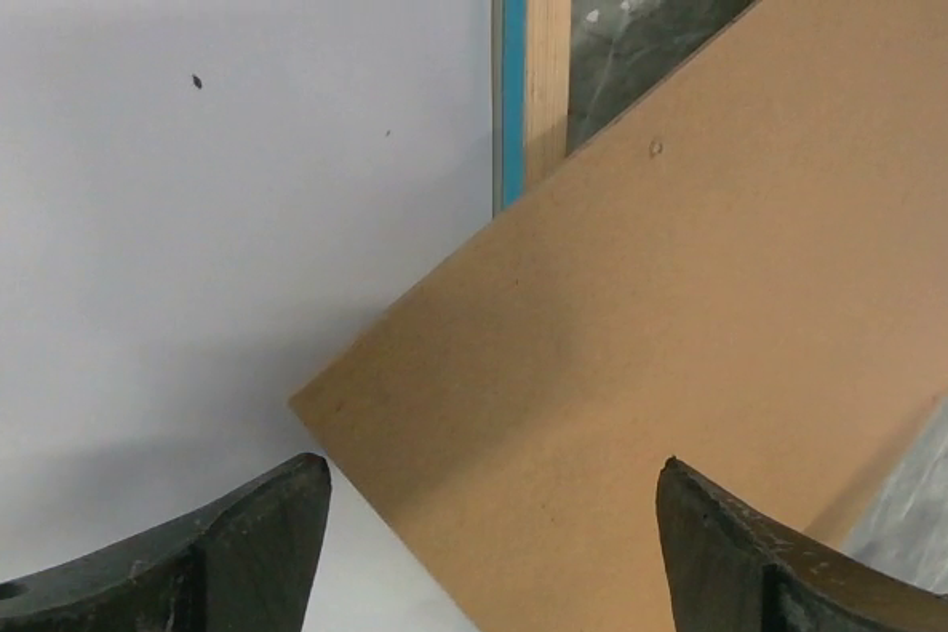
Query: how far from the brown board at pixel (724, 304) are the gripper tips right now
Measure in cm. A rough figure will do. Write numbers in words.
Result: Twelve centimetres
